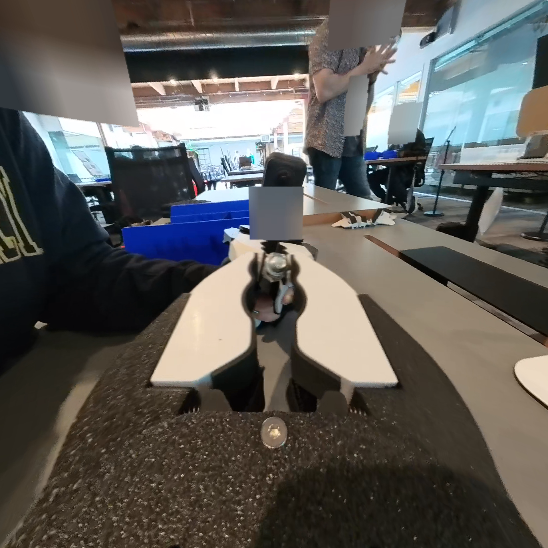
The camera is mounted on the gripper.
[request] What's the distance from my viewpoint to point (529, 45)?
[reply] Approx. 119.1 in.
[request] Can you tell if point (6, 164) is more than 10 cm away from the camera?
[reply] Yes.
